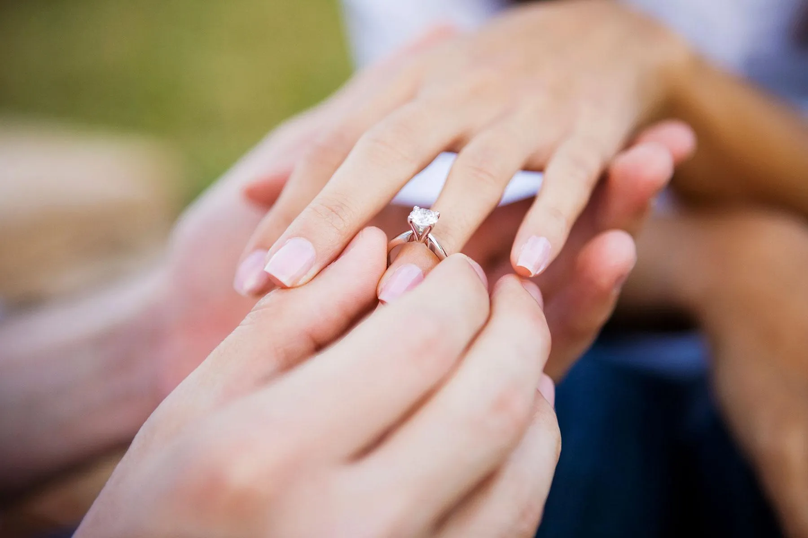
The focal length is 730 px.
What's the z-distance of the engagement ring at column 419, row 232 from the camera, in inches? 8.1 in.
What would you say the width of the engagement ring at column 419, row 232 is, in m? 0.019 m.
